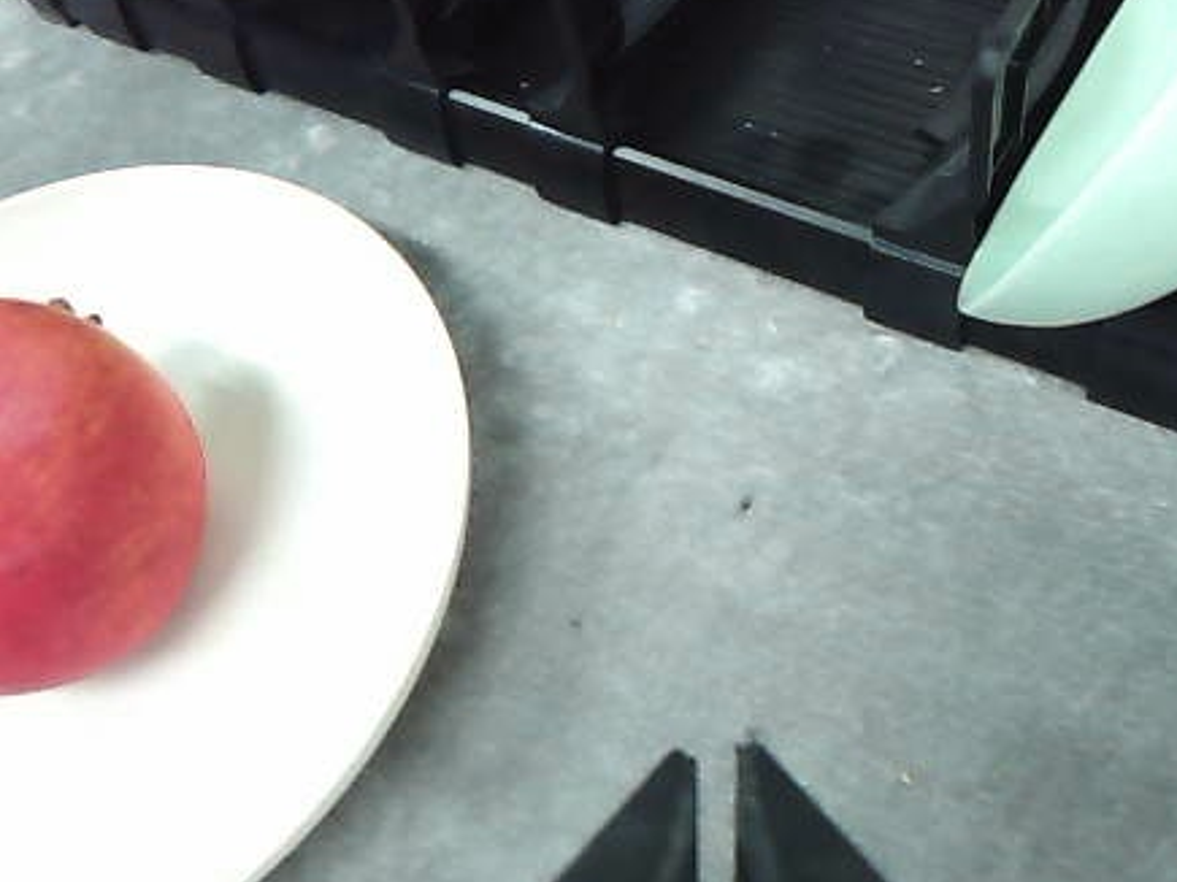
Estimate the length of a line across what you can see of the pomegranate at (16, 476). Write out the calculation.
Real size ≈ 7.5 cm
Edge pixels: (16, 298), (16, 693)
Size in the image = 693 − 298 = 395 px
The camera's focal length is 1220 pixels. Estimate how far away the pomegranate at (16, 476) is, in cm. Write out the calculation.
Distance = focal length × real size ÷ size in the image = 1220 × 7.5 ÷ 395 = 23.2 cm
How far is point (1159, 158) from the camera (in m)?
0.137
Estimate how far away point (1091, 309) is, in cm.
17.8
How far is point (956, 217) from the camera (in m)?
0.246
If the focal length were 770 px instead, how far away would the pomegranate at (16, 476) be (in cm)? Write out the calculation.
Distance = focal length × real size ÷ size in the image = 770 × 7.5 ÷ 395 = 14.6 cm
